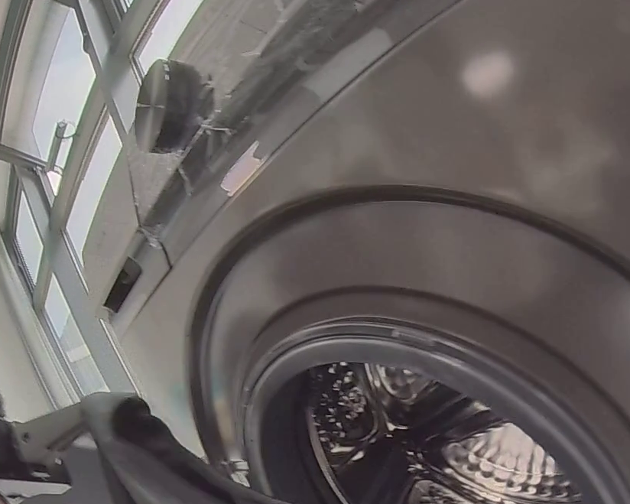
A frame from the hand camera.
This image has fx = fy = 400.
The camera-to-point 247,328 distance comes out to 10.9 inches.
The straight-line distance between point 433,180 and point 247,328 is 6.7 inches.
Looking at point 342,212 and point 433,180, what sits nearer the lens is point 433,180.
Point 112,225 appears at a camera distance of 13.8 inches.
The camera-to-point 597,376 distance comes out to 5.1 inches.
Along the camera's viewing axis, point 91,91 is 72.8 inches out.
